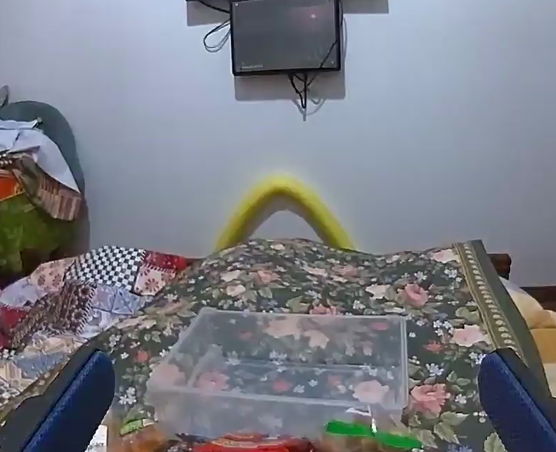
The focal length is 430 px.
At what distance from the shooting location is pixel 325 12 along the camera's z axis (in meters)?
1.38

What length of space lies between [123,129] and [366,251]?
1126 millimetres

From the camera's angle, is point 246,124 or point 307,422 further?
point 246,124

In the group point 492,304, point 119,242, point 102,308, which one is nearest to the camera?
point 492,304

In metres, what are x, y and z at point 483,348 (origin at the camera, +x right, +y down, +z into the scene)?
(0.267, 0.160, 0.508)

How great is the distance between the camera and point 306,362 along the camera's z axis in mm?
541

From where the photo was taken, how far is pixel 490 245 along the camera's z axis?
1.64 m

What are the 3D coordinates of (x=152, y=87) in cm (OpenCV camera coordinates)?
(-50.8, -55.9, 164.8)

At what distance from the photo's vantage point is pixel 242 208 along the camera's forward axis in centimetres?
171.7

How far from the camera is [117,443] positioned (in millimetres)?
370

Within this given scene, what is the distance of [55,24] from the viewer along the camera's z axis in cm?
162.4

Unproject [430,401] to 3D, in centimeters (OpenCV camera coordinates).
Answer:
(17.0, 19.6, 43.9)

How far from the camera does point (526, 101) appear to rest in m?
1.43

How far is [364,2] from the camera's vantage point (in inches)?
55.88

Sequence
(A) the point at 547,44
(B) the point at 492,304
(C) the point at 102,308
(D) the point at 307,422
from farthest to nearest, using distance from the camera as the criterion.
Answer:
(A) the point at 547,44, (C) the point at 102,308, (B) the point at 492,304, (D) the point at 307,422

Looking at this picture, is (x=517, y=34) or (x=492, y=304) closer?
(x=492, y=304)

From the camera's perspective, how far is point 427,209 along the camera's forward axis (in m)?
1.63

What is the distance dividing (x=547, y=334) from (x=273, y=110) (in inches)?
51.57

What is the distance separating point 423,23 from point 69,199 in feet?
5.06

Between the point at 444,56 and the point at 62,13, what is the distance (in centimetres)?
161.8

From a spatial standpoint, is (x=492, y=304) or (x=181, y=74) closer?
(x=492, y=304)

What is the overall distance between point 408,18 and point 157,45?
97.3 cm

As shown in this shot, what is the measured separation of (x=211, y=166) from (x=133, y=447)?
143.1 centimetres
